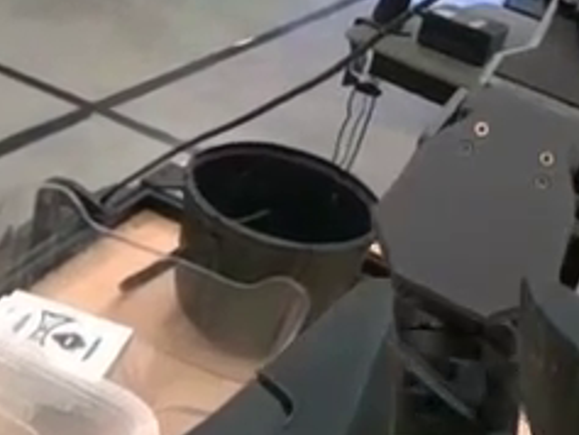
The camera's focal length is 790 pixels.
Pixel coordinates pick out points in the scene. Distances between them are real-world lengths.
[request] How far would I have to move to get from pixel [18, 101] to pixel [1, 30] in a straight line? No need to be exact.
[reply] Somewhere around 0.6 meters.
[request] pixel [565, 419] or pixel [230, 35] nearer to camera
[reply] Pixel [565, 419] is the nearer one.
[request] Which is the more distant of pixel [492, 13] and pixel [84, 228]?
[reply] My answer is pixel [492, 13].
[request] which is nearer, pixel [18, 101] or pixel [443, 419]
[reply] Pixel [443, 419] is closest.
[request] Quick check: how far is pixel [84, 228] from pixel [492, 13]? No need to be exact.
[reply] 0.8 meters
[request] depth from camera for pixel [1, 30]
No need to be exact.
[reply] It's about 3.5 meters away.
[request] Between pixel [230, 35] and pixel [565, 419], how far is it? No need to be exact.
[reply] Looks like 4.2 meters.
